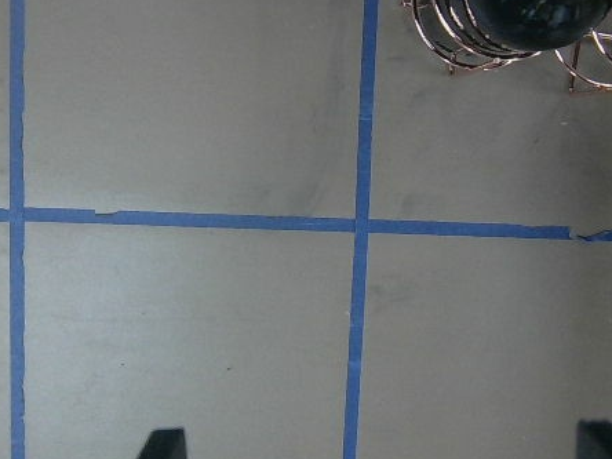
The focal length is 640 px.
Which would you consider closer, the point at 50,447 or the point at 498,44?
the point at 498,44

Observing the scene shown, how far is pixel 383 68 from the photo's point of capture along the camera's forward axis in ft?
1.451

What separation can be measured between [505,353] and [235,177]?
0.238 meters

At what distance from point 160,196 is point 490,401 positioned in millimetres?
287

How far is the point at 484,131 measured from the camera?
0.449m

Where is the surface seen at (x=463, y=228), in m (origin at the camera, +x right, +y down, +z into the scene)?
(0.115, -0.001, 0.459)

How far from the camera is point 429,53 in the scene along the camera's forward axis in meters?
0.441

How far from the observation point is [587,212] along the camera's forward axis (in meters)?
0.457

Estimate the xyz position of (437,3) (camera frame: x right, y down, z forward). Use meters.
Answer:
(0.073, -0.125, 0.344)

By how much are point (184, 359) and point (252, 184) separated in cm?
13.8

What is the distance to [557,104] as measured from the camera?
445 millimetres

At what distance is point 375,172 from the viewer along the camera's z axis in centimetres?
45.4

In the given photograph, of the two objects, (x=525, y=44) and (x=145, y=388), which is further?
(x=145, y=388)

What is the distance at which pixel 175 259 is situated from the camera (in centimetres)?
46.4

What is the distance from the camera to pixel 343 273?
465 mm

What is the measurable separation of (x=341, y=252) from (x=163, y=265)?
5.04 inches

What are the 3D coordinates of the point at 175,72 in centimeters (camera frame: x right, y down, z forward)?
(-9.1, -11.0, 44.3)

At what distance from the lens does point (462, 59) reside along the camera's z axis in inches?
17.22

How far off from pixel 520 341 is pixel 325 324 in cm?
14.5

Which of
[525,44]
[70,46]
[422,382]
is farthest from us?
[422,382]

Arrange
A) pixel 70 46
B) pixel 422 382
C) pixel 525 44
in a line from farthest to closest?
pixel 422 382
pixel 70 46
pixel 525 44

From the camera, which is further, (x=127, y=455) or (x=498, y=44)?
(x=127, y=455)

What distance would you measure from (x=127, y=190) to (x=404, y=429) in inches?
10.58
